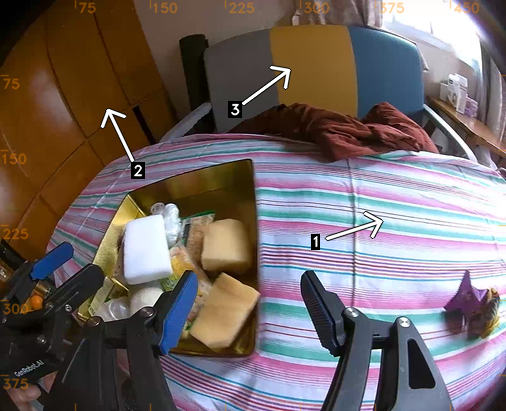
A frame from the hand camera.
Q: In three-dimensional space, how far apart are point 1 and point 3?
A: approx 81.5 cm
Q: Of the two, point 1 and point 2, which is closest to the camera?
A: Point 1 is closer to the camera.
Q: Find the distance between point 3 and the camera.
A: Looks like 68.0 cm.
